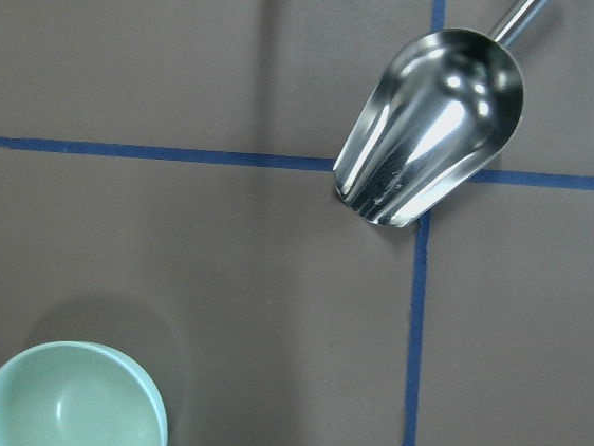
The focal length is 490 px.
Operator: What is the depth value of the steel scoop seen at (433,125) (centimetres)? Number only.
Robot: 35.3
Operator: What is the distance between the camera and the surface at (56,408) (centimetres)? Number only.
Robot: 38.4
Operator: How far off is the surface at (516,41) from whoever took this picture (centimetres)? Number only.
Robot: 37.4
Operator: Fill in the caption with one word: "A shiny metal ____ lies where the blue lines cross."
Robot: scoop
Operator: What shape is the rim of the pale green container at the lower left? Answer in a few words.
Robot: Round, like a circle
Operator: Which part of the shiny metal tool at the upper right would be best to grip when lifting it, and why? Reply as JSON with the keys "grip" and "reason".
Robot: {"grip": "handle", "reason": "it is narrow and easy to hold, and keeps the open end free"}
